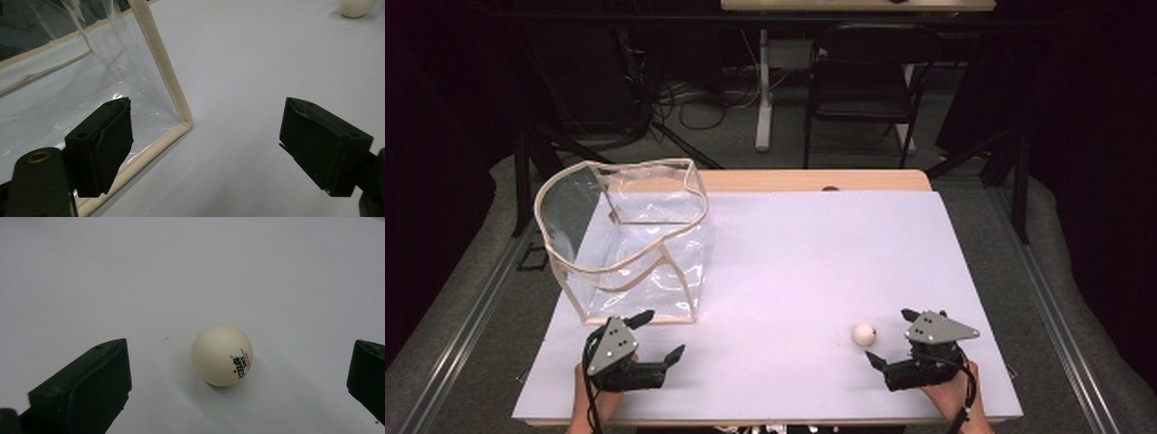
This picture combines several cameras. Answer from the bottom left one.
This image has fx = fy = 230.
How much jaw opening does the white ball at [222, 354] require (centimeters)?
From the image, the width of the white ball at [222, 354] is estimated at 3.6 centimeters.

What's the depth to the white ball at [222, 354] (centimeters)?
From the viewpoint of this photo, the white ball at [222, 354] is 12.8 centimeters away.

